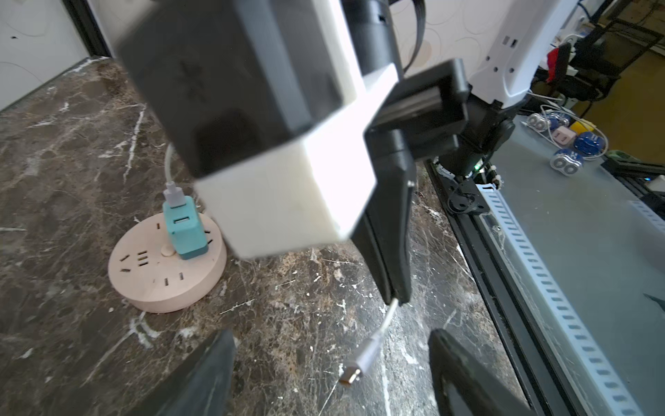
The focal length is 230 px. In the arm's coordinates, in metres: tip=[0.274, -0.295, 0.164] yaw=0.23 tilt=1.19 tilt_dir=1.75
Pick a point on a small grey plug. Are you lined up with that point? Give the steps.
Small grey plug: at (174, 194)
Spot straight below the gripper: (307, 386)
Offset right in the image ≈ -0.134 m
Offset up in the image ≈ 0.123 m
Image right, in the arm's axes = (cos(yaw), sin(yaw)) = (cos(0.23), sin(0.23)) = (0.974, 0.228)
Image up, in the arm's axes = (-sin(yaw), cos(yaw)) = (-0.228, 0.974)
Move = offset right × image right + offset up × image up = -0.134 × (0.974, 0.228) + 0.123 × (-0.228, 0.974) = (-0.159, 0.089) m
Goal = tip + move = (0.274, -0.295) + (-0.159, 0.089) = (0.115, -0.206) m
Distance to move = √((-0.159)² + 0.089²) = 0.182 m
Lined up (within 0.02 m)? 0.182 ≥ 0.02, so no
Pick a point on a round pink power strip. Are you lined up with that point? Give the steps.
Round pink power strip: at (162, 282)
Spot straight below the gripper: (307, 386)
Offset right in the image ≈ -0.143 m
Offset up in the image ≈ 0.070 m
Image right, in the arm's axes = (cos(yaw), sin(yaw)) = (cos(0.23), sin(0.23)) = (0.974, 0.228)
Image up, in the arm's axes = (-sin(yaw), cos(yaw)) = (-0.228, 0.974)
Move = offset right × image right + offset up × image up = -0.143 × (0.974, 0.228) + 0.070 × (-0.228, 0.974) = (-0.155, 0.036) m
Goal = tip + move = (0.274, -0.295) + (-0.155, 0.036) = (0.119, -0.259) m
Distance to move = √((-0.155)² + 0.036²) = 0.159 m
Lined up (within 0.02 m)? 0.159 ≥ 0.02, so no
